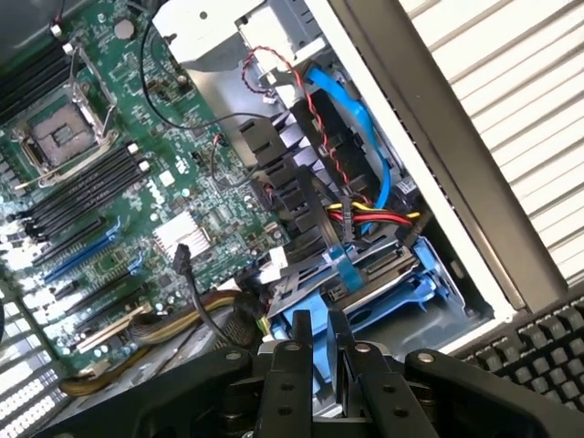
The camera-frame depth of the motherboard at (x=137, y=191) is 37.2 centimetres.
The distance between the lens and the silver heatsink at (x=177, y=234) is 36.7 centimetres.
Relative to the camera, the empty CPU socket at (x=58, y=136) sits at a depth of 37.0 centimetres.
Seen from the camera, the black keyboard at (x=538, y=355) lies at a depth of 34.7 centimetres.
